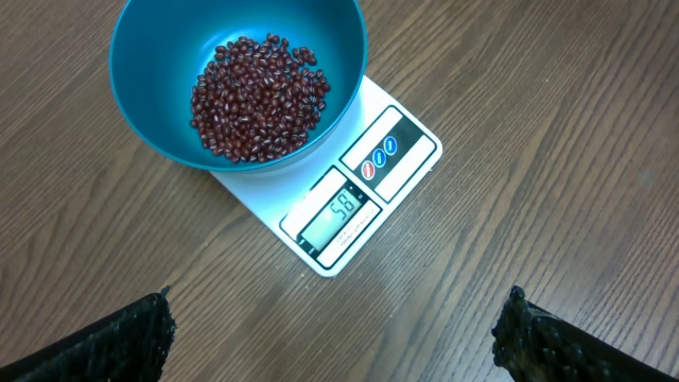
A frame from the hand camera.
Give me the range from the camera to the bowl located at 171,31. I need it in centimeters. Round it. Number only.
26

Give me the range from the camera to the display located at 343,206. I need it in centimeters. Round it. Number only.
28

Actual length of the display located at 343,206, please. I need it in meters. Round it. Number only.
0.05

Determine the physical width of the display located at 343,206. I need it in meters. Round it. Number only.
0.02

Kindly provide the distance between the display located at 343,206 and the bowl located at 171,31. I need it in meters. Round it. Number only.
0.19

